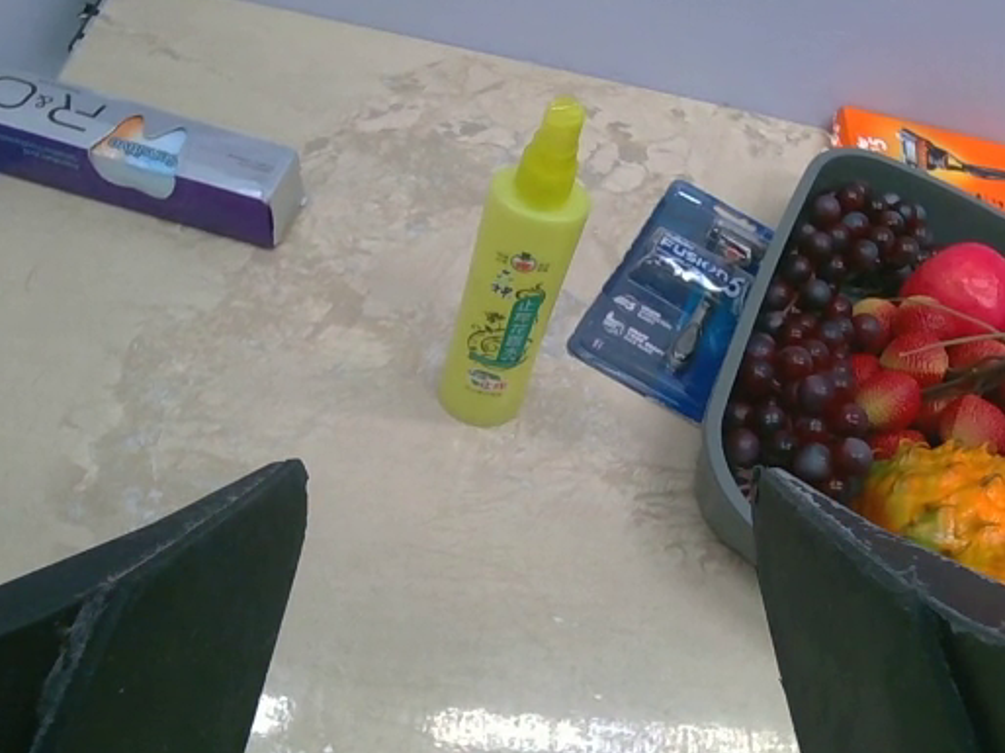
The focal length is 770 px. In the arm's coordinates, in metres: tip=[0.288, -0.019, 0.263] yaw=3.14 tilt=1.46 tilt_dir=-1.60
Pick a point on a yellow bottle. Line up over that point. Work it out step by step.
Yellow bottle: pixel (536, 214)
Spot straight below the gripper: (425, 723)
Offset right in the picture: about 0.016 m
Offset up in the picture: about 0.159 m
Picture right, in the arm's axes = (cos(yaw), sin(yaw)) = (cos(3.14), sin(3.14)) = (-1.000, 0.002)
Picture up, in the arm's axes = (-sin(yaw), cos(yaw)) = (-0.002, -1.000)
Move = offset right * picture right + offset up * picture up = 0.016 * (-1.000, 0.002) + 0.159 * (-0.002, -1.000) = (-0.016, -0.159) m
Target = tip + move = (0.288, -0.019) + (-0.016, -0.159) = (0.272, -0.178) m
Length of the move = sqrt((-0.016)^2 + (-0.159)^2) = 0.160 m
Lined up to begin with (within 0.02 m)? 0.160 >= 0.02, so no
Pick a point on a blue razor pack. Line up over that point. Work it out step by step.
Blue razor pack: pixel (657, 331)
Spot straight below the gripper: (425, 723)
Offset right in the picture: about 0.128 m
Offset up in the picture: about 0.240 m
Picture right, in the arm's axes = (cos(yaw), sin(yaw)) = (cos(3.14), sin(3.14)) = (-1.000, 0.002)
Picture up, in the arm's axes = (-sin(yaw), cos(yaw)) = (-0.002, -1.000)
Move = offset right * picture right + offset up * picture up = 0.128 * (-1.000, 0.002) + 0.240 * (-0.002, -1.000) = (-0.128, -0.240) m
Target = tip + move = (0.288, -0.019) + (-0.128, -0.240) = (0.160, -0.259) m
Length of the move = sqrt((-0.128)^2 + (-0.240)^2) = 0.272 m
Lined up to begin with (within 0.02 m)? 0.272 >= 0.02, so no
